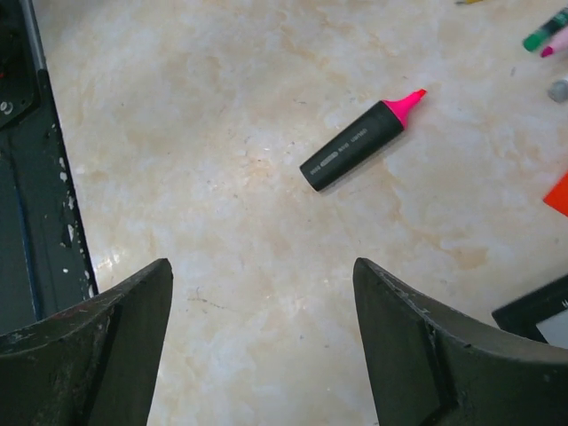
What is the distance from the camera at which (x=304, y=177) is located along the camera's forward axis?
0.944ft

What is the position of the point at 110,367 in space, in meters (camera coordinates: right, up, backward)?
(-0.040, -0.036, -0.087)

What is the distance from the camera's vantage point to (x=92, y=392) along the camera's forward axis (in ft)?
0.257

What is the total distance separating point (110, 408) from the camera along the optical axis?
8.7 cm

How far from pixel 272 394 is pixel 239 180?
0.159 m

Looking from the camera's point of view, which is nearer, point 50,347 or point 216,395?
point 50,347

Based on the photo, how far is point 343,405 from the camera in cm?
24.4

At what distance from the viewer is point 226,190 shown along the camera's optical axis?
0.308m

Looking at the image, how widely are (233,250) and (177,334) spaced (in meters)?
0.079

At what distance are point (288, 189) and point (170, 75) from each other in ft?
0.553

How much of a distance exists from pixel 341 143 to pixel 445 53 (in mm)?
98

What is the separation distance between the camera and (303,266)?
10.74 inches

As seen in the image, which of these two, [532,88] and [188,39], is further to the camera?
[188,39]

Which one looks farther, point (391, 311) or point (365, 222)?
point (365, 222)

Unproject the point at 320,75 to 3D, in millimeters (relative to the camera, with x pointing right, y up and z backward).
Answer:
(29, 107, -302)

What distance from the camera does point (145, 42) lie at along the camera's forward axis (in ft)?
1.237

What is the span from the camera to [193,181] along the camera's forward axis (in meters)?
0.321

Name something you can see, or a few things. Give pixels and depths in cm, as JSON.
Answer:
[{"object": "black base rail", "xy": [30, 204], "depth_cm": 37.8}]
